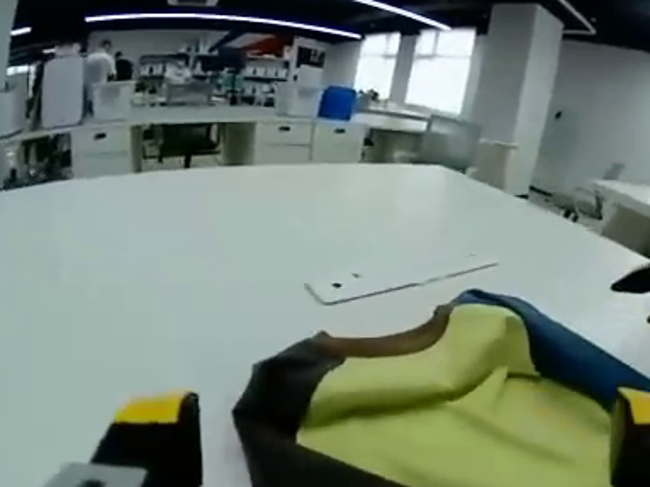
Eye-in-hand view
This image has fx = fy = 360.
How far away does the white tabletop at pixel x=97, y=291 sit from the point where this was shot? Report lengths in inches. Return JSON.
=> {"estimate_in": 13.6}
Any idea how far the thin pale strip at pixel x=399, y=277 is from the garment at pixel x=438, y=445? Report lengths in inches. Return JSON.
=> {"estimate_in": 9.9}
Depth of the thin pale strip at pixel x=399, y=277 from the viewer? Report lengths in inches. Return JSON.
=> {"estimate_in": 17.2}
Can you tell if the garment at pixel x=438, y=445 is more than 6 in away from the camera? Return JSON.
=> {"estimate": true}
How much is the distance from the white tabletop at pixel x=97, y=291 to the spot at pixel x=173, y=421? Report lengths in inches. Return JSON.
=> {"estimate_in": 13.4}
what is distance of the spot at pixel x=173, y=421 to the camera
Report lengths in inches. Return JSON.
=> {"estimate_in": 3.4}
Farther one, the spot at pixel x=330, y=207 or the spot at pixel x=297, y=104? Return JSON.
=> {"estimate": "spot at pixel x=297, y=104"}
